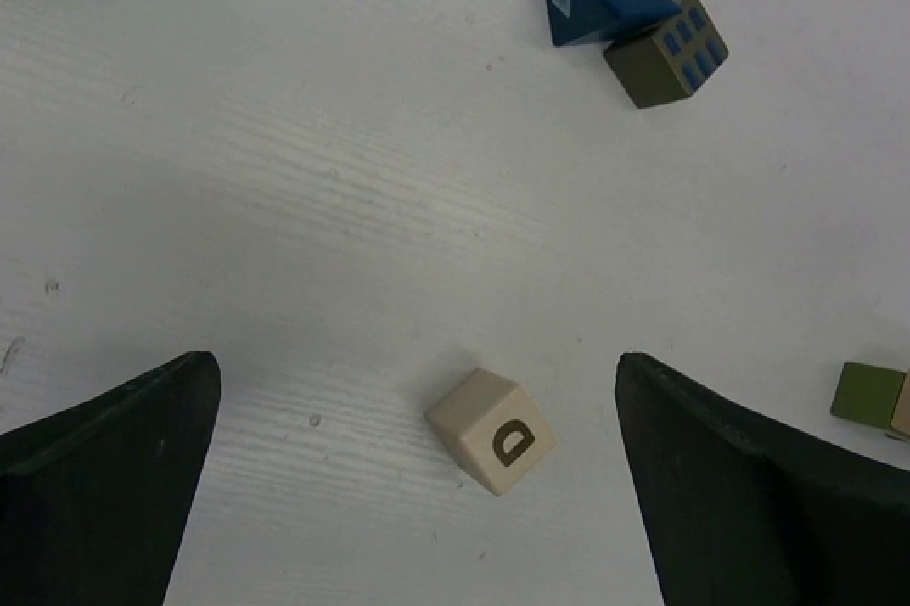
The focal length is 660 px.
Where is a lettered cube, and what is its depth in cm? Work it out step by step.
Position in the image: (488, 430)
Edge pixels: (457, 387), (528, 470)
Span in the image = √((528 − 457)² + (470 − 387)²) = 109 px
Real span ≈ 4.0 cm
Distance = focal length × real span ÷ span in the image = 660 × 4.0 ÷ 109 = 24.2 cm
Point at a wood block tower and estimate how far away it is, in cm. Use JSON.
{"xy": [898, 401], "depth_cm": 32.3}
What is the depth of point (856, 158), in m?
0.34
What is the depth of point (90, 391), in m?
0.20
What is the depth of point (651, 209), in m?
0.29
